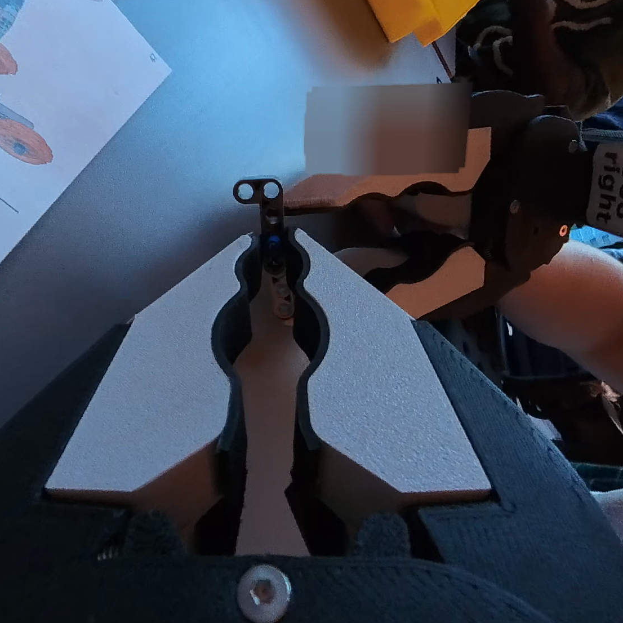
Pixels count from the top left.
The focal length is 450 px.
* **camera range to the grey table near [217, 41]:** 0.21 metres
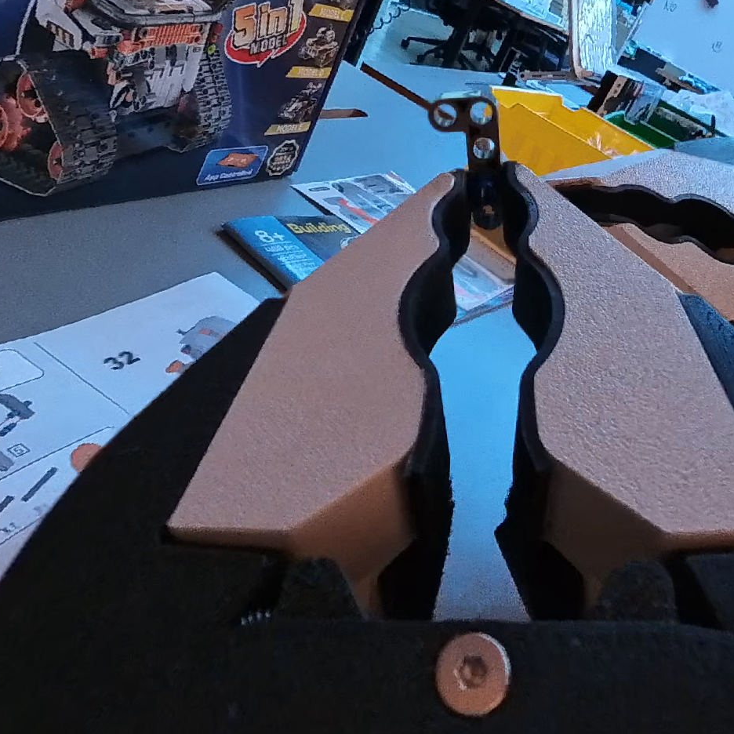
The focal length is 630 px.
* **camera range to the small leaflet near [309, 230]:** 0.42 metres
